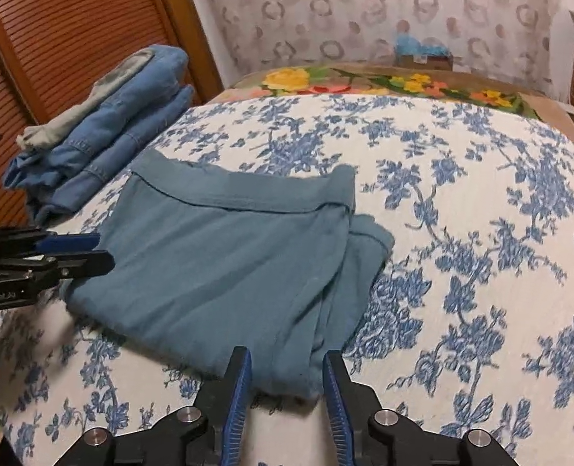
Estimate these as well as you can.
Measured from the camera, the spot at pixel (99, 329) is 18.4 cm away.
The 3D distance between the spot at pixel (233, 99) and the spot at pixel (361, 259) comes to 119.0 cm.
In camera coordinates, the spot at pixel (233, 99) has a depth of 118.2 cm.
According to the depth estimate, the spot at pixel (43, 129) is 28.9 cm from the camera.
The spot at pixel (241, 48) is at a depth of 197.5 cm.
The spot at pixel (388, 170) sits 23.1 cm from the camera.
